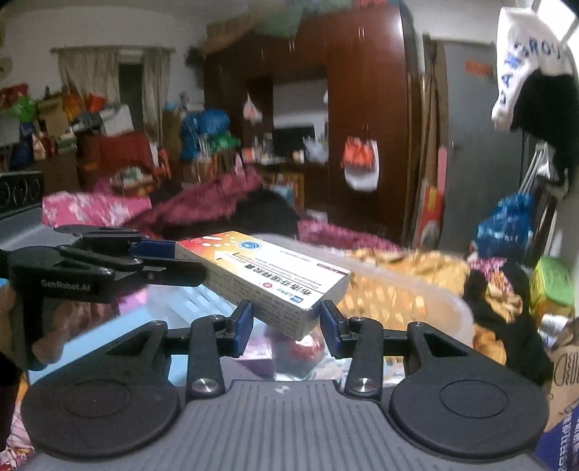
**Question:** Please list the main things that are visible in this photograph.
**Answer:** Book, black gripper, wooden wardrobe, curtains, clothes, bags

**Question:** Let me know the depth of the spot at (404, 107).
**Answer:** About 1.86 metres

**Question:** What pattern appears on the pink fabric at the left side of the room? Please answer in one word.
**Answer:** Floral

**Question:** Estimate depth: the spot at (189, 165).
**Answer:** About 3.08 metres

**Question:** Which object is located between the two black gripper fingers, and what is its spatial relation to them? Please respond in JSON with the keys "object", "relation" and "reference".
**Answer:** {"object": "book", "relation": "between", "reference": "black gripper fingers"}

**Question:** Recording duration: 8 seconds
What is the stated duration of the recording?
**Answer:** 8 seconds

